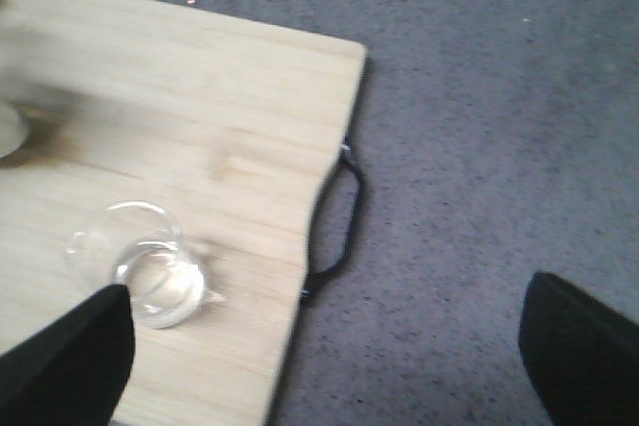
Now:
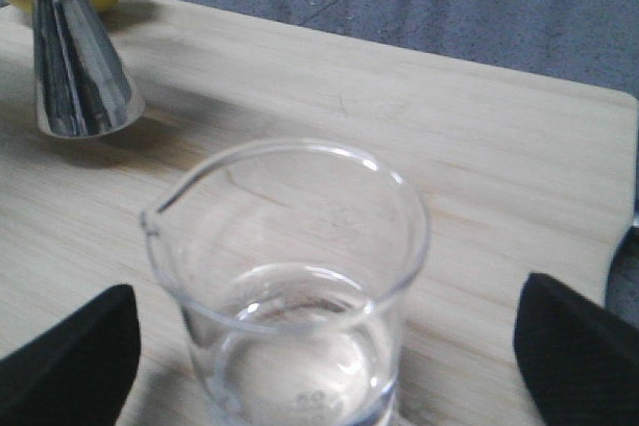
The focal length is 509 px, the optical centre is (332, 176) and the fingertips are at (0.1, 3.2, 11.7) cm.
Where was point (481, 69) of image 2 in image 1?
[264, 30]
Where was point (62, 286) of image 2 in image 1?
[28, 254]
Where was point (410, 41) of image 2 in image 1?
out of view
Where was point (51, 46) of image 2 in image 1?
out of view
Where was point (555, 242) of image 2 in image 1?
[293, 179]
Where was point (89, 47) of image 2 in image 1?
out of view
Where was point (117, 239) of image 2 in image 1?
[46, 219]
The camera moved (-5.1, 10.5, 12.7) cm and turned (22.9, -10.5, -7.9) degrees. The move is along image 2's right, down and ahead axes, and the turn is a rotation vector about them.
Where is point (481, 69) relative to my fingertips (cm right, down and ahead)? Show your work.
Match in image 1: (264, 30)
Lens distortion: small
Corrected for the turn = (264, 30) rotated by (-22.9, 10.5, 7.9) degrees = (365, 236)
Parallax in y = 236 − 69 = 167 px
Pixels from centre = 236 − 176 = 60 px
Depth = (focal length × move down − pixels from centre × move ahead) ÷ parallax = (509 × 10.5 − 60 × 12.7) ÷ 167 = (5344.5 − 762) ÷ 167 = 4582.5 ÷ 167 = 27.4 cm
Right of the camera = (x − centre x) × depth ÷ focal length = (481 − 332) × 27.4 ÷ 509 = 8.0 cm
Down from the camera = (y − centre y) × depth ÷ focal length = (69 − 176) × 27.4 ÷ 509 = -5.8 cm
Offset = (right, down, depth) − fingertips = (8.0, -5.8, 27.4) − (0.1, 3.2, 11.7) = (7.9, -9.0, 15.7) cm
Would the fingertips close on that exact spot? no
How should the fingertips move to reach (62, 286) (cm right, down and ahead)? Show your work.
Match in image 1: (28, 254)
Lens distortion: small
Corrected for the turn = (28, 254) rotated by (-22.9, 10.5, 7.9) degrees = (92, 428)
Parallax in y = 428 − 286 = 142 px
Pixels from centre = 428 − 176 = 252 px
Depth = (focal length × move down − pixels from centre × move ahead) ÷ parallax = (509 × 10.5 − 252 × 12.7) ÷ 142 = (5344.5 − 3200.4) ÷ 142 = 2144.1 ÷ 142 = 15.1 cm
Right of the camera = (x − centre x) × depth ÷ focal length = (62 − 332) × 15.1 ÷ 509 = -8.0 cm
Down from the camera = (y − centre y) × depth ÷ focal length = (286 − 176) × 15.1 ÷ 509 = 3.3 cm
Offset = (right, down, depth) − fingertips = (-8.0, 3.3, 15.1) − (0.1, 3.2, 11.7) = (-8.1, 0.1, 3.4) cm
Would the fingertips close on that exact spot? no
